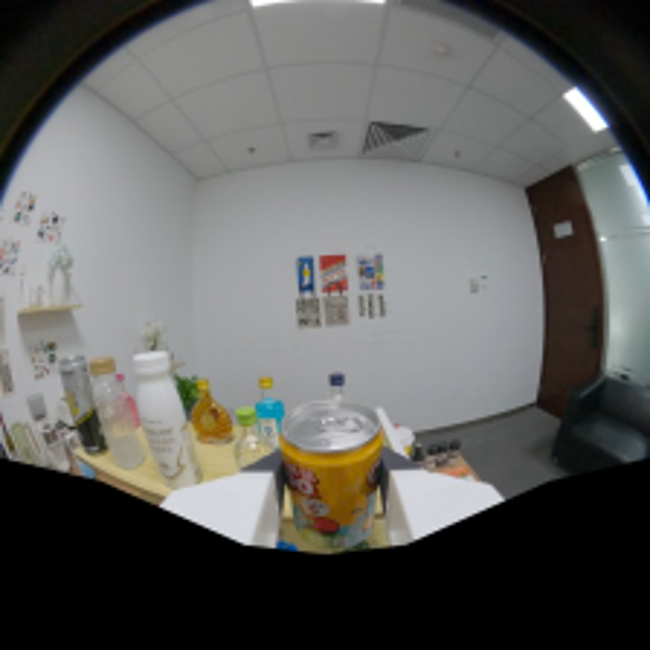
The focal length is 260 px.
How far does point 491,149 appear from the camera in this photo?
4.520ft

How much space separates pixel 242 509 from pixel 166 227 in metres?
2.036

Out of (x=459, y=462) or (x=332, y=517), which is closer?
(x=332, y=517)

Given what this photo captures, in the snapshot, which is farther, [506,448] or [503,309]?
[503,309]

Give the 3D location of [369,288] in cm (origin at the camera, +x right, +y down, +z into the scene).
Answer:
(35.5, -30.2, 197.8)

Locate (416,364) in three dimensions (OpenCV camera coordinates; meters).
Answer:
(0.764, 0.314, 2.019)

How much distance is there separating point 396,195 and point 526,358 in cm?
210.7

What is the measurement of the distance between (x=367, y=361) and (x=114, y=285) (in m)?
1.878

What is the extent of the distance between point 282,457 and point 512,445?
238.3 centimetres

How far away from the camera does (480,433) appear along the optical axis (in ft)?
6.236

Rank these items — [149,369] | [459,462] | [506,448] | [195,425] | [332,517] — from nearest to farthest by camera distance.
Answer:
[332,517] < [149,369] < [195,425] < [459,462] < [506,448]

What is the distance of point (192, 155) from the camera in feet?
4.863

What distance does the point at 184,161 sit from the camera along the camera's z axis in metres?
1.519

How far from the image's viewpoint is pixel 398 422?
2058mm

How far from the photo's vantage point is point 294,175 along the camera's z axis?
1911mm

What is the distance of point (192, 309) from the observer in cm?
198.5

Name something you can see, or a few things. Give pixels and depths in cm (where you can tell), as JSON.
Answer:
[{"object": "tall white bottle", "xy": [161, 413], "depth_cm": 19.2}, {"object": "dark chair", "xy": [605, 422]}, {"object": "amber bottle", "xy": [213, 416], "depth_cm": 30.7}, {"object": "clear bottle", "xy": [123, 425]}, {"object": "wooden table", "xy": [146, 480], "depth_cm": 19.5}, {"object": "dark bottle", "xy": [79, 407]}]

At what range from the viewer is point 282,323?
199.7cm
